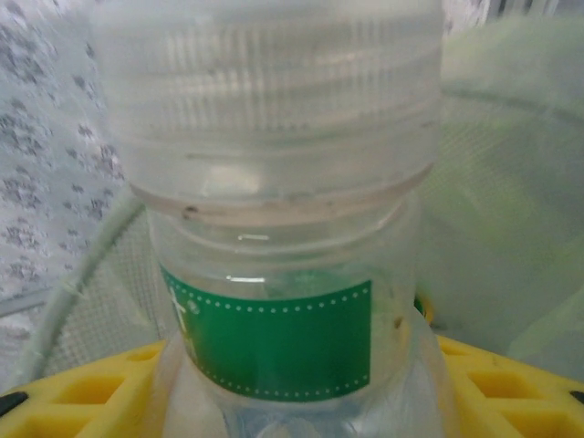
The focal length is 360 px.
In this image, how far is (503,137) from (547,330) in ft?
0.383

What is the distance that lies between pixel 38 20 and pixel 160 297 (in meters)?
0.253

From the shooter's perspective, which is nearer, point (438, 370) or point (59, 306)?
point (438, 370)

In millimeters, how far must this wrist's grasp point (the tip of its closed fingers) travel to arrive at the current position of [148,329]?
107

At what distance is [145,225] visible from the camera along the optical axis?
0.560 ft

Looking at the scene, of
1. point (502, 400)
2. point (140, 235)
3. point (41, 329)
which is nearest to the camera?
point (502, 400)

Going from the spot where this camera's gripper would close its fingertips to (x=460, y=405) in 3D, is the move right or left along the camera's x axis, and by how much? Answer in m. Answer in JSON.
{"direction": "right", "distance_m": 0.028}

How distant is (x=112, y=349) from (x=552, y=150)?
211 mm

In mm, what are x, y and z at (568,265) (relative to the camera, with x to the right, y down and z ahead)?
(134, 22, 172)

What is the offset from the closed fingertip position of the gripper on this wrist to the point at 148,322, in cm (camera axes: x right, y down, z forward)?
(-7.1, 1.5, 7.9)

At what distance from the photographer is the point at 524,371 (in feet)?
0.228

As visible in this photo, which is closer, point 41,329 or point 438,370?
point 438,370

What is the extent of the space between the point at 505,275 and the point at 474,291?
0.040 m

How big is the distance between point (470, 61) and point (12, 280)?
63.1 centimetres

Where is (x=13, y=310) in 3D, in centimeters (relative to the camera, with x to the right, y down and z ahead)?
(-41.4, 13.5, 52.2)

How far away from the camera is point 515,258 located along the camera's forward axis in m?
0.206

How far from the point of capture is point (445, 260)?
0.842 feet

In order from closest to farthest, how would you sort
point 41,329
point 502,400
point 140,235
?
point 502,400 < point 41,329 < point 140,235

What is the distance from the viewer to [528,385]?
6.6cm

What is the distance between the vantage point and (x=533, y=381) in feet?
0.215

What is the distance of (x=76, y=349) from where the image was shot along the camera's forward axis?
0.144 m

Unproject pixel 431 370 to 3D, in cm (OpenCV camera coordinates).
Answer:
(2.9, 3.2, 7.4)

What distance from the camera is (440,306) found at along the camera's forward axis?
300 millimetres

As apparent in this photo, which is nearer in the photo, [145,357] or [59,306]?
[145,357]

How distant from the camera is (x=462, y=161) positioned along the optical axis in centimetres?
19.0

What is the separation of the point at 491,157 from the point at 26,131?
0.400m

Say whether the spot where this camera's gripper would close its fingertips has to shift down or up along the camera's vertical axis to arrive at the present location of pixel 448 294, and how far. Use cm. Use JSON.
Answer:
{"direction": "down", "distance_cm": 2.4}
